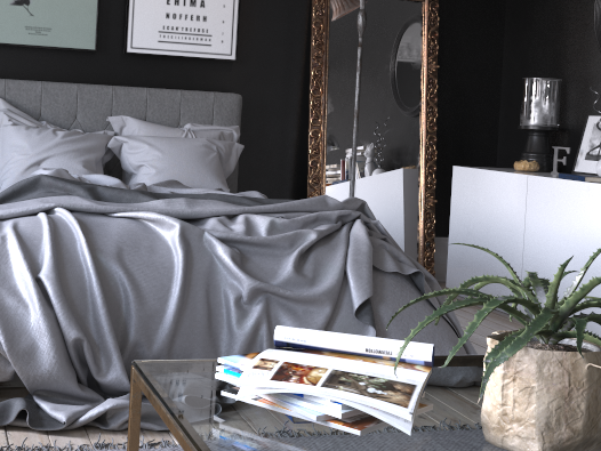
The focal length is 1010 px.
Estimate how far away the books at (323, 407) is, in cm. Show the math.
Endpoints: (220, 391), (411, 432)
Actual size ~ 37.6 cm
Size in pixels = sqrt((411 - 220)**2 + (432 - 391)**2) = 195 px
Depth = focal length * actual size / size in pixels = 1010 * 37.6 / 195 = 194.7 cm
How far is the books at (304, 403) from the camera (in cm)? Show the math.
Endpoints: (224, 389), (410, 422)
Actual size ~ 36.8 cm
Size in pixels = sqrt((410 - 224)**2 + (422 - 389)**2) = 189 px
Depth = focal length * actual size / size in pixels = 1010 * 36.8 / 189 = 196.7 cm
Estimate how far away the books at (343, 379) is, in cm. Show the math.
Endpoints: (230, 381), (411, 427)
Actual size ~ 35.4 cm
Size in pixels = sqrt((411 - 230)**2 + (427 - 381)**2) = 187 px
Depth = focal length * actual size / size in pixels = 1010 * 35.4 / 187 = 191.2 cm
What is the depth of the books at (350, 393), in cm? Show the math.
Endpoints: (215, 373), (430, 408)
Actual size ~ 42.1 cm
Size in pixels = sqrt((430 - 215)**2 + (408 - 373)**2) = 218 px
Depth = focal length * actual size / size in pixels = 1010 * 42.1 / 218 = 195.1 cm
